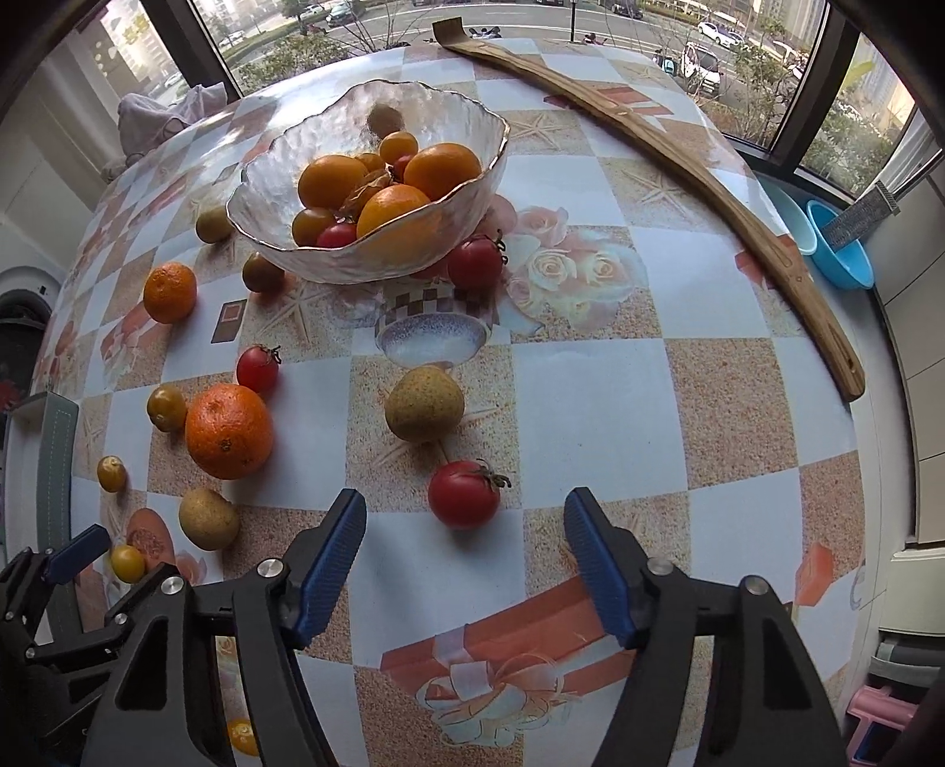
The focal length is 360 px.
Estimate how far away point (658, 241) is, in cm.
14.8
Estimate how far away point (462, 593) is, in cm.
11.6
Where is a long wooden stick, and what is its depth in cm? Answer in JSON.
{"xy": [703, 179], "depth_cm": 14.3}
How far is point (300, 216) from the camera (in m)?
0.144
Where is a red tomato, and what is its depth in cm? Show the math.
Pixel: (464, 488)
Opposite edges: (444, 523), (485, 463)
Size in pixels = √((485 − 444)² + (523 − 463)²) = 73 px
Physical size ≈ 2.3 cm
Depth = focal length × physical size ÷ size in pixels = 360 × 2.3 ÷ 73 = 11.3 cm
